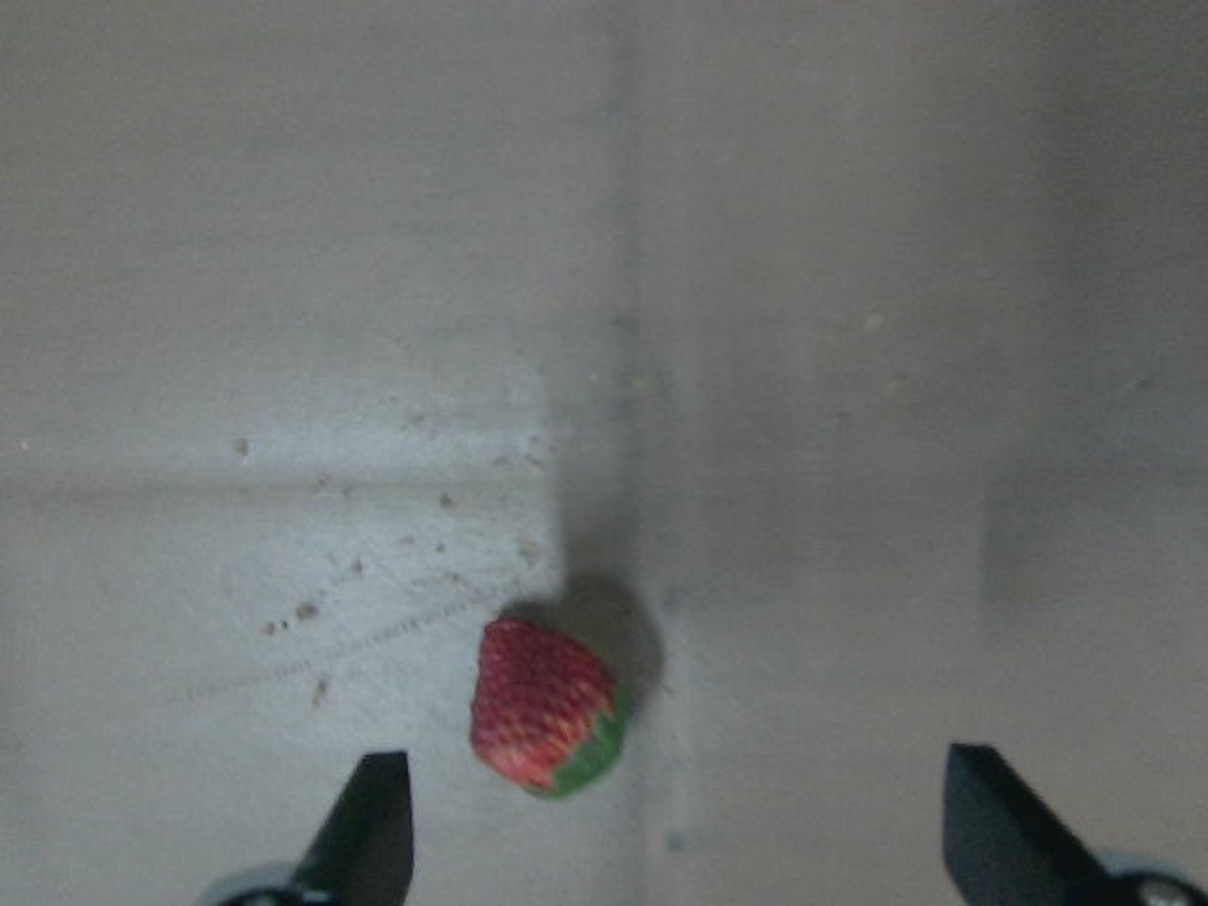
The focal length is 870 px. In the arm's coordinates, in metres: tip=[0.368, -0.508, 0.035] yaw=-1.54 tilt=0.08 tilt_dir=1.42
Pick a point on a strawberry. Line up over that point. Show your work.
Strawberry: at (548, 708)
Spot straight below the gripper: (676, 705)
Offset right in the picture ≈ -0.025 m
Offset up in the picture ≈ 0.008 m
Picture right, in the arm's axes = (cos(yaw), sin(yaw)) = (cos(-1.54), sin(-1.54)) = (0.031, -1.000)
Picture up, in the arm's axes = (-sin(yaw), cos(yaw)) = (1.000, 0.031)
Move = offset right × picture right + offset up × picture up = -0.025 × (0.031, -1.000) + 0.008 × (1.000, 0.031) = (0.007, 0.025) m
Goal = tip + move = (0.368, -0.508) + (0.007, 0.025) = (0.375, -0.483) m
Distance to move = √(0.007² + 0.025²) = 0.026 m
Lined up before the move (within 0.02 m)? 0.026 ≥ 0.02, so no
